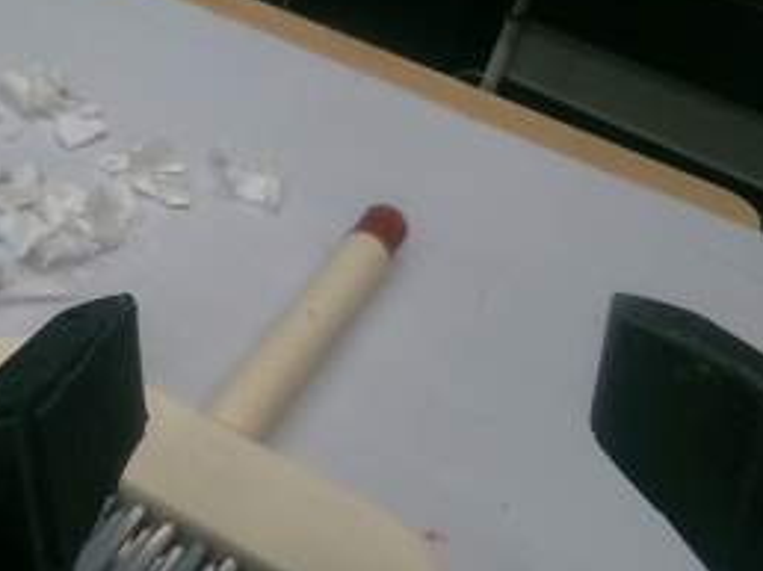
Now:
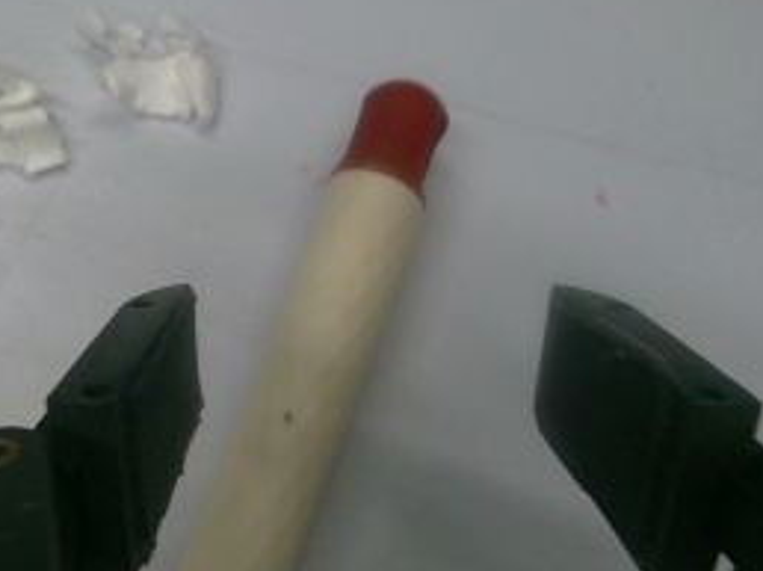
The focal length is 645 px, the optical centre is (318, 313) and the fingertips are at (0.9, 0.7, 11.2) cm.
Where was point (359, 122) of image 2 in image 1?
[362, 217]
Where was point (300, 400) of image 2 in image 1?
[317, 308]
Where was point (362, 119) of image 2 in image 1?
[364, 216]
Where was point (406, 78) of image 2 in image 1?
[391, 205]
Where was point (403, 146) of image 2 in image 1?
[386, 229]
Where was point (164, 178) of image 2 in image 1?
[245, 226]
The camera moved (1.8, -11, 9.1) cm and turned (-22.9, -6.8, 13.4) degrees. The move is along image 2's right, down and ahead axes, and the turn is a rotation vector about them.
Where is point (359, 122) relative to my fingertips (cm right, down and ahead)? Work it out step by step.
Match in image 1: (362, 217)
Lens distortion: small
Without the rotation = (362, 217) rotated by (22.9, 6.8, -13.4) degrees = (392, -101)
Parallax in y = -101 - 122 = -223 px
Pixels from centre = -101 - 313 = -414 px
Depth = (focal length * move down - pixels from centre * move ahead) / parallax = (645 * (-11) - (-414) * 9.1) / (-223) = (-7095 - (-3767.4)) / (-223) = -3327.6 / (-223) = 14.9 cm
Right of the camera = (x - centre x) * depth / focal length = (359 - 318) * 14.9 / 645 = 0.9 cm
Down from the camera = (y - centre y) * depth / focal length = (122 - 313) * 14.9 / 645 = -4.4 cm
From the fingertips = (right, down, depth) - fingertips = (0.9, -4.4, 14.9) - (0.9, 0.7, 11.2) = (0.0, -5.1, 3.7) cm
Between the fingers? no
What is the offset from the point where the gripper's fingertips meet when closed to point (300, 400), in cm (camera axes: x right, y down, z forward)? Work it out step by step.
Match in image 1: (317, 308)
Lens distortion: small
Without the rotation = (317, 308) rotated by (22.9, 6.8, -13.4) degrees = (364, 27)
Parallax in y = 27 - 400 = -373 px
Pixels from centre = 27 - 313 = -286 px
Depth = (focal length * move down - pixels from centre * move ahead) / parallax = (645 * (-11) - (-286) * 9.1) / (-373) = (-7095 - (-2602.6)) / (-373) = -4492.4 / (-373) = 12.0 cm
Right of the camera = (x - centre x) * depth / focal length = (300 - 318) * 12.0 / 645 = -0.3 cm
Down from the camera = (y - centre y) * depth / focal length = (400 - 313) * 12.0 / 645 = 1.6 cm
From the fingertips = (right, down, depth) - fingertips = (-0.3, 1.6, 12.0) - (0.9, 0.7, 11.2) = (-1.2, 0.9, 0.8) cm
Between the fingers? maybe
